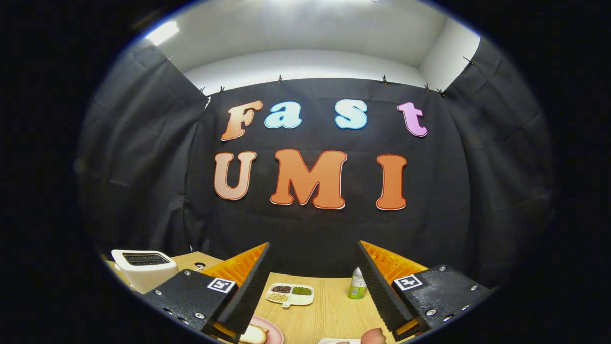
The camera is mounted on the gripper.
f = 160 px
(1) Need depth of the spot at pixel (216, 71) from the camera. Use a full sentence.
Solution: Relative to the camera, the spot at pixel (216, 71) sits at a depth of 1497 mm.
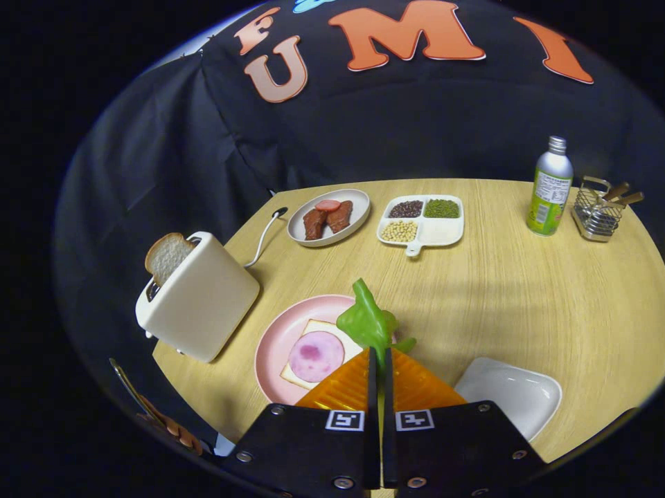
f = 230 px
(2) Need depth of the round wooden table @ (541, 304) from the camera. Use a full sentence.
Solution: Relative to the camera, the round wooden table @ (541, 304) sits at a depth of 192 mm.
